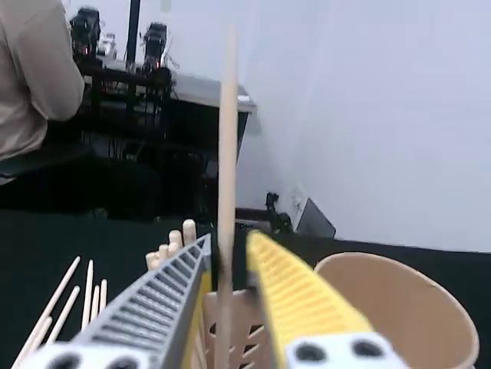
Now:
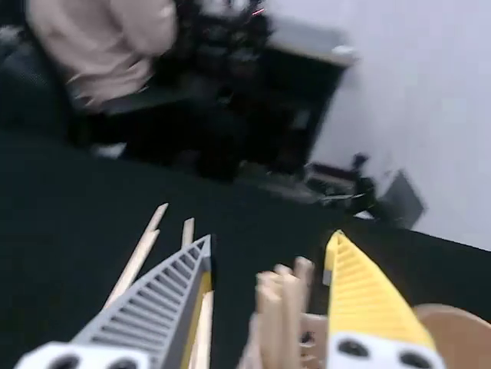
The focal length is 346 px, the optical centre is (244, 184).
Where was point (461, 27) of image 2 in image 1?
[336, 72]
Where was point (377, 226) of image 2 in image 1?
[295, 241]
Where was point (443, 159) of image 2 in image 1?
[342, 184]
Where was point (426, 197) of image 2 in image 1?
[335, 221]
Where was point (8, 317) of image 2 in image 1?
out of view
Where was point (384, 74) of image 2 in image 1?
[281, 118]
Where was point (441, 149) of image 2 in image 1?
[339, 176]
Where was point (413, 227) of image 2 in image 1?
hidden
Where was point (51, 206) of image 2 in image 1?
out of view
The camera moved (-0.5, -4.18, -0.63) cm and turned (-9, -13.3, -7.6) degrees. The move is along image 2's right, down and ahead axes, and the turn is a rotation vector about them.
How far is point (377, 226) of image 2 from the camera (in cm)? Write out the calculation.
Match in image 1: (295, 241)
Lens distortion: small
With the camera's turn undone = (295, 241) rotated by (9, 13.3, 7.6) degrees = (375, 200)
Shift in y = 200 − 226 = -26 px
Pixels from centre = 200 − 184 = 16 px
Depth = (focal length × move down − pixels from centre × move ahead) ÷ shift = (346 × (-4.18) − 16 × (-0.63)) ÷ (-26) = (-1446.28 − (-10.08)) ÷ (-26) = -1436.2 ÷ (-26) = 55.2 cm
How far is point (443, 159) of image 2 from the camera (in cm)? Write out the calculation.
Match in image 1: (342, 184)
Lens distortion: small
With the camera's turn undone = (342, 184) rotated by (9, 13.3, 7.6) degrees = (441, 147)
Shift in y = 147 − 159 = -12 px
Pixels from centre = 147 − 184 = -37 px
Depth = (focal length × move down − pixels from centre × move ahead) ÷ shift = (346 × (-4.18) − (-37) × (-0.63)) ÷ (-12) = (-1446.28 − 23.31) ÷ (-12) = -1469.59 ÷ (-12) = 122.5 cm
